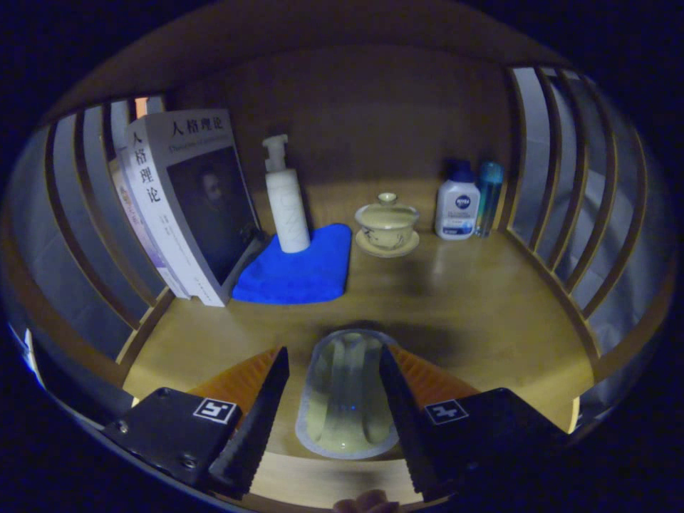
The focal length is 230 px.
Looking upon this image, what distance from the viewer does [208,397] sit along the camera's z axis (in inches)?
2.75

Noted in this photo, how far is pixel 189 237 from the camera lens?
0.194 metres

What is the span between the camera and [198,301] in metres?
0.250

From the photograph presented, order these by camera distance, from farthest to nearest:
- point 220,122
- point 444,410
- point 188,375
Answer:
point 220,122, point 188,375, point 444,410

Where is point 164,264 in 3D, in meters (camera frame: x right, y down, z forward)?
(-0.214, 0.010, 0.215)

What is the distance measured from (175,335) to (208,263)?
109 millimetres

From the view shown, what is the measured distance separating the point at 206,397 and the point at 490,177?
1.262 ft

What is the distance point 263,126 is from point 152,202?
18.5cm

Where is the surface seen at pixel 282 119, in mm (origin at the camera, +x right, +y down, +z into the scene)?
(-78, -208, 243)

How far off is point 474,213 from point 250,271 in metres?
0.312

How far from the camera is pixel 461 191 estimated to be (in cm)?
26.4

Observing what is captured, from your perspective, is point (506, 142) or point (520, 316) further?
point (506, 142)

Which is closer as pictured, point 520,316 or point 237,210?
point 520,316

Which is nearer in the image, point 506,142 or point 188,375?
point 188,375

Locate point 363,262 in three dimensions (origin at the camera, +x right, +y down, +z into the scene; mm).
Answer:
(27, 9, 293)

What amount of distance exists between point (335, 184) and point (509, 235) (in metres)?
0.294

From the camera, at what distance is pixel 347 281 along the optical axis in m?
0.263

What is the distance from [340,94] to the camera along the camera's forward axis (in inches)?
8.64

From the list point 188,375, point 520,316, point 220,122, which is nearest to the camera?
point 188,375

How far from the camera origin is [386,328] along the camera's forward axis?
0.653 ft

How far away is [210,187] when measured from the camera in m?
0.225

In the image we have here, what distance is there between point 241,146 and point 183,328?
0.285 metres

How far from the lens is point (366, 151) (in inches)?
10.69
